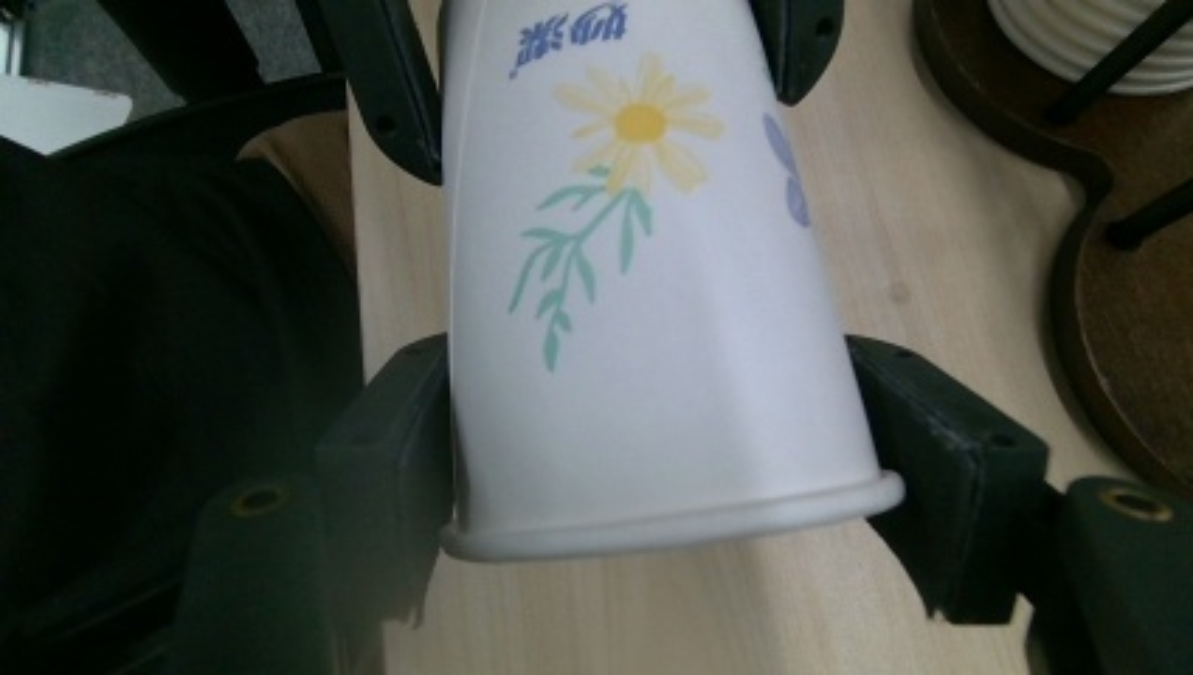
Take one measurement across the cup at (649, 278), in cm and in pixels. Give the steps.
True size ≈ 4.2 cm
Opposite edges: (452, 280), (826, 277)
Size in pixels = √((826 − 452)² + (280 − 277)²) = 374 px
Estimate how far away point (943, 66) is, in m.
0.177
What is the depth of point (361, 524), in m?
0.058
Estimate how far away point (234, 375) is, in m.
0.223
